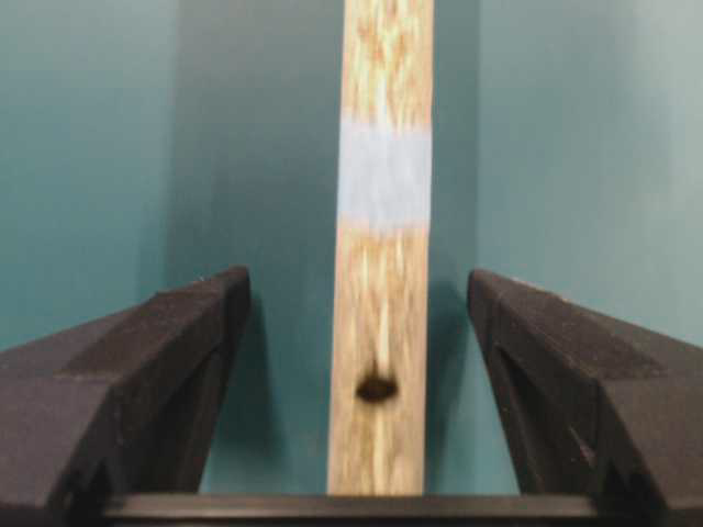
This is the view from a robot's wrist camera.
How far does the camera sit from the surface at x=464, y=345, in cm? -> The depth is 17.8 cm.
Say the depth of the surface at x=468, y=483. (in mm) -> I'd estimate 176 mm.
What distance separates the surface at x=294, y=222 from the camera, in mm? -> The surface at x=294, y=222 sits about 180 mm away.
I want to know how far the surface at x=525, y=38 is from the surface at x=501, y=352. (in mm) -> About 93 mm.
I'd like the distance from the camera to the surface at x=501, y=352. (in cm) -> About 13.8 cm.
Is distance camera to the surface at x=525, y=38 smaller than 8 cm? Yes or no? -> no
